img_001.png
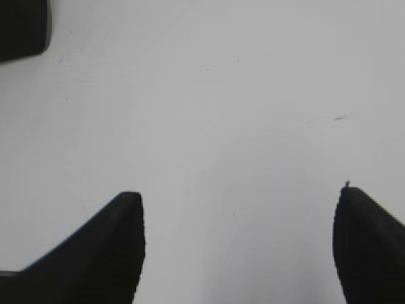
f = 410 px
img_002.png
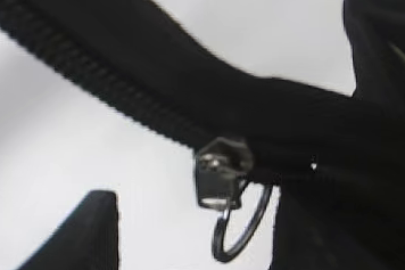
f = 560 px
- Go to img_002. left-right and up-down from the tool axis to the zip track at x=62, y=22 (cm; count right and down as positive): -2.2, -4.9
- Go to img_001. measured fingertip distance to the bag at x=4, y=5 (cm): 39.3
